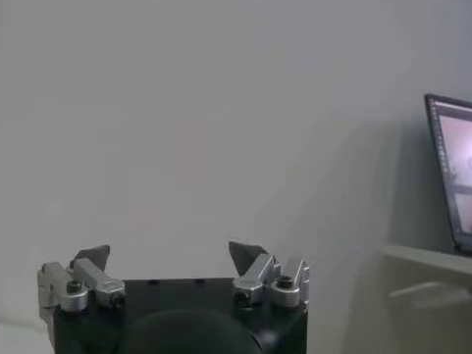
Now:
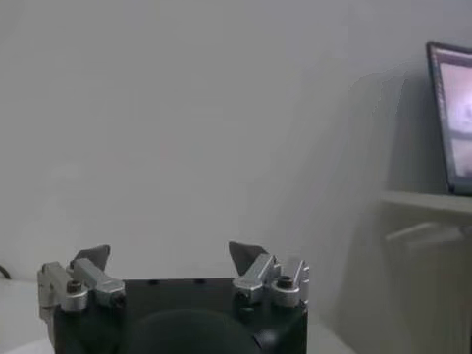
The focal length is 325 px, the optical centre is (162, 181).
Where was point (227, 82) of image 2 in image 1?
[224, 127]
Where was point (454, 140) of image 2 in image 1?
[457, 194]
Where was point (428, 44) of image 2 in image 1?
[426, 96]
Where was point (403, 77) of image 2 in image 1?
[403, 128]
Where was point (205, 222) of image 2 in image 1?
[198, 269]
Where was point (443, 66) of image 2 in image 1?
[442, 118]
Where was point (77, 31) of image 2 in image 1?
[77, 73]
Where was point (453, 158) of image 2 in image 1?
[458, 213]
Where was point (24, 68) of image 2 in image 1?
[22, 106]
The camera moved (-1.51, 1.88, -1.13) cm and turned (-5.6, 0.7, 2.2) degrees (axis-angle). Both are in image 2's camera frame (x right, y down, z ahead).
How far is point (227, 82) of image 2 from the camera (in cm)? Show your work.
In image 1: (224, 127)
Lens distortion: small
With the camera's turn undone = (224, 127) rotated by (5.6, -0.7, -2.2) degrees = (218, 92)
Disparity in y = 92 - 82 = 10 px
Pixels from centre = 92 - 181 = -89 px
Depth = (focal length × move down - pixels from centre × move ahead) / disparity = (325 × 1.88 - (-89) × (-1.13)) / 10 = (611 - 100.57) / 10 = 510.43 / 10 = 51.0 cm
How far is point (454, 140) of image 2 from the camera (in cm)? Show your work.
In image 1: (457, 194)
Lens distortion: too large to triangulate
Depth by eye ≈ 46.6 cm
